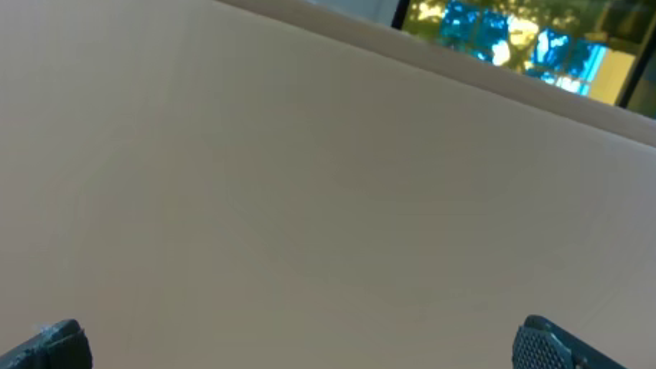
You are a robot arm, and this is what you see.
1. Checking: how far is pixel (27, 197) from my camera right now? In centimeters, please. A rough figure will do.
58 centimeters
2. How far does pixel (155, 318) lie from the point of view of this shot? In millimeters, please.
642 millimeters
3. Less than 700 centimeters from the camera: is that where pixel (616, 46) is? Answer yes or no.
yes
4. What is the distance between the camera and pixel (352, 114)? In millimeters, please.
581 millimeters
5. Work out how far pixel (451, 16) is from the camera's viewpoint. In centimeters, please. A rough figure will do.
285 centimeters
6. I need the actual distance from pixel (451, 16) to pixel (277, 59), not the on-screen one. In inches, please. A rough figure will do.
102 inches
